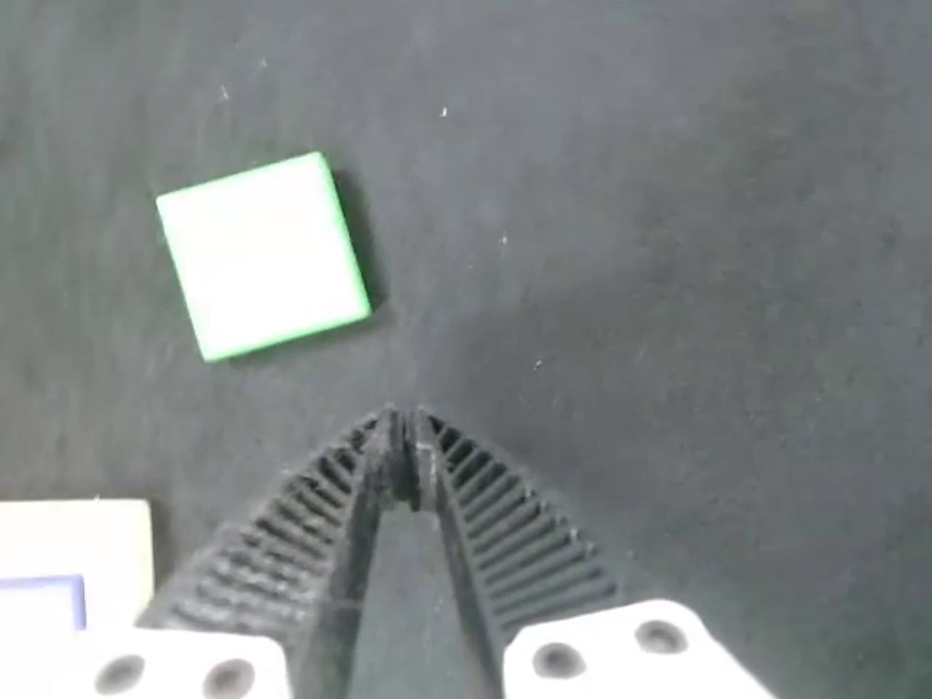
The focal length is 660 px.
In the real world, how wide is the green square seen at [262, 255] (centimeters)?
Approximately 3.6 centimeters
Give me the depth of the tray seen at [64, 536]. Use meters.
Approximately 0.147 meters
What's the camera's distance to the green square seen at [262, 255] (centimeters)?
Approximately 13.7 centimeters
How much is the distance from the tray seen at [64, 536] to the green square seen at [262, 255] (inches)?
Approximately 3.0 inches
